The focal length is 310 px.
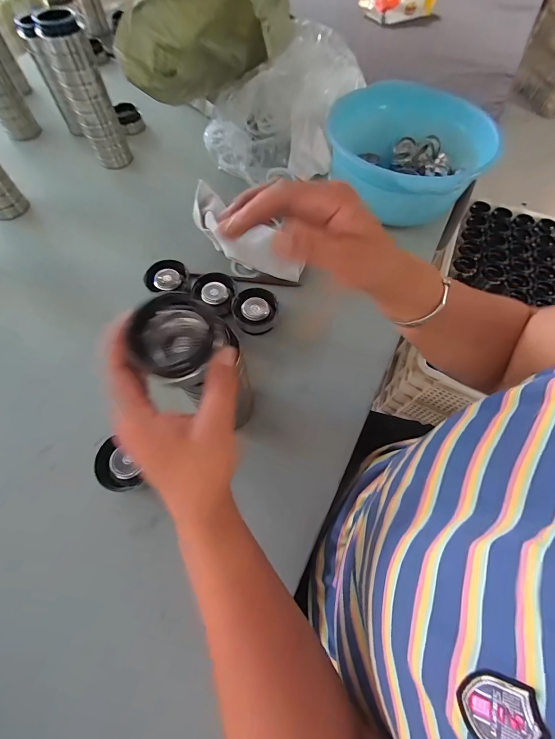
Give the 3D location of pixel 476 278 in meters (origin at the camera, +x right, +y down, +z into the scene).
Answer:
(0.586, -0.267, 0.908)

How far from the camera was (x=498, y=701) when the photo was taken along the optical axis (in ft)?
0.46

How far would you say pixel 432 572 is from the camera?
0.653 ft

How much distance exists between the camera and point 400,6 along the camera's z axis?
932 millimetres

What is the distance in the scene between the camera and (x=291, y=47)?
528 mm

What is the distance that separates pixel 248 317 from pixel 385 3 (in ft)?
4.01

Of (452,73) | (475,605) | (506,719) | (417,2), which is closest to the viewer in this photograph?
(506,719)

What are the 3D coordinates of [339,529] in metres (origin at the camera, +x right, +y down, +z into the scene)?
(0.074, 0.189, 0.365)

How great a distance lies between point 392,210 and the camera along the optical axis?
52.6cm

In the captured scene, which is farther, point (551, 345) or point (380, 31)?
point (380, 31)

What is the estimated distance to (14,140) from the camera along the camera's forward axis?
668mm

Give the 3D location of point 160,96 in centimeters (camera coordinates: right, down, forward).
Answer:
(-22.9, -53.5, 60.6)

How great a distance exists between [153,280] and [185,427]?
34.0 centimetres

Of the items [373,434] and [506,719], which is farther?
[373,434]

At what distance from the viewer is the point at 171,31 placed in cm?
55.4

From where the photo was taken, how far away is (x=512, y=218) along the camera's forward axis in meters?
1.00

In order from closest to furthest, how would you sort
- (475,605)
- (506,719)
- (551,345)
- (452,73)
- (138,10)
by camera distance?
(506,719) → (475,605) → (551,345) → (138,10) → (452,73)

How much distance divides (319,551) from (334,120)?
74.0 cm

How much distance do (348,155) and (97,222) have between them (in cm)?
50.4

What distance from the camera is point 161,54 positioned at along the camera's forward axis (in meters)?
0.56

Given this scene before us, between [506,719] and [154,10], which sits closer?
[506,719]

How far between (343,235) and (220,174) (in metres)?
0.55

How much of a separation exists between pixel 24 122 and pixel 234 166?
0.47 meters
